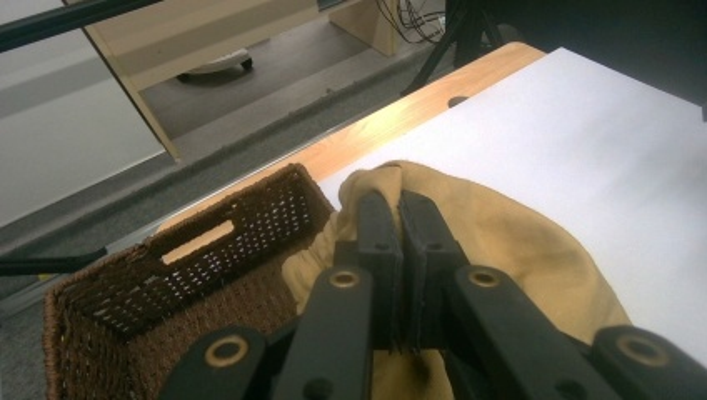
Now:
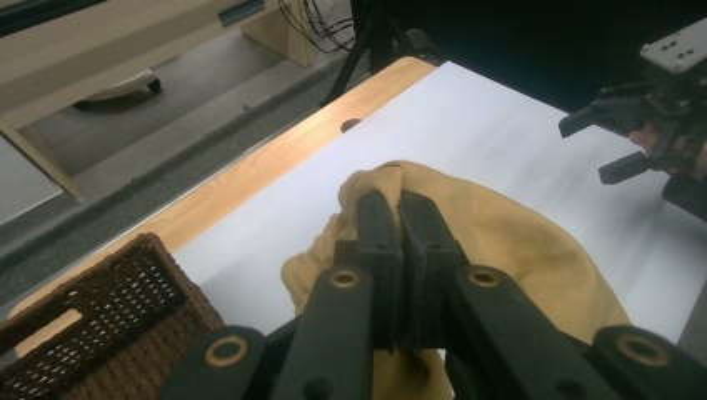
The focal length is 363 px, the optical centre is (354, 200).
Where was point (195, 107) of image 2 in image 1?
[282, 87]
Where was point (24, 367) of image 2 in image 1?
[186, 264]
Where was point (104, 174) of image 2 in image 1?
[198, 140]
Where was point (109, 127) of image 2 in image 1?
[205, 99]
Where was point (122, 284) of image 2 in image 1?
[267, 207]
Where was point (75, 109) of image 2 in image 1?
[178, 80]
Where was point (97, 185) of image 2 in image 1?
[192, 149]
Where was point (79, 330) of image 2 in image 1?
[227, 242]
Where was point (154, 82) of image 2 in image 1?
[247, 61]
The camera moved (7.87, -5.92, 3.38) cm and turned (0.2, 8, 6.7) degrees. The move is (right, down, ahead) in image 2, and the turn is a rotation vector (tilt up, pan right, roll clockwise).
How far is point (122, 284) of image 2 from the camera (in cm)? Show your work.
Same point in image 1: (267, 207)
Lens distortion: small
With the camera's turn undone = (267, 207) rotated by (-0.2, -8, -6.7) degrees = (213, 222)
Shift in x = 213 - 122 = 91 px
Pixels from centre = 213 - 354 = -141 px
Depth = (focal length * move right - pixels from centre * move ahead) / shift = (363 * 7.87 - (-141) * 3.38) / 91 = (2856.81 - (-476.58)) / 91 = 3333.39 / 91 = 36.6 cm
